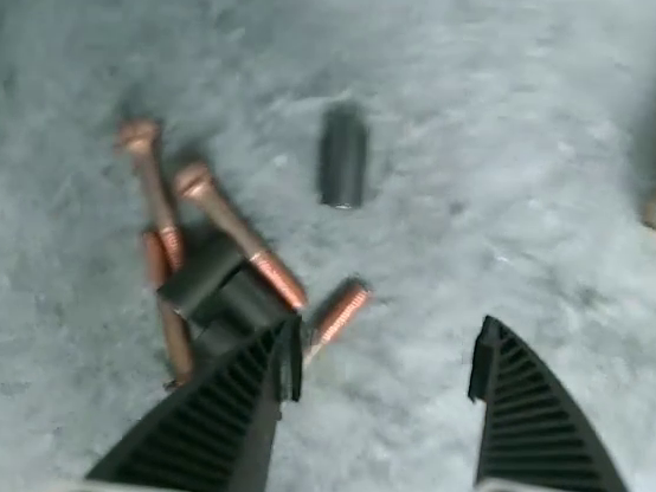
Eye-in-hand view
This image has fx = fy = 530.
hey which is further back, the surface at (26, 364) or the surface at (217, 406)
surface at (26, 364)
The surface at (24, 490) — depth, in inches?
9.5
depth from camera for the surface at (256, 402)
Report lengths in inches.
4.0
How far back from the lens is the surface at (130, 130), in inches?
8.3
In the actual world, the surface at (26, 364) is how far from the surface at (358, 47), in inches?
7.6
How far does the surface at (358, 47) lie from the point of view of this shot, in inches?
8.5
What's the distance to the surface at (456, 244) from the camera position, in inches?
8.8
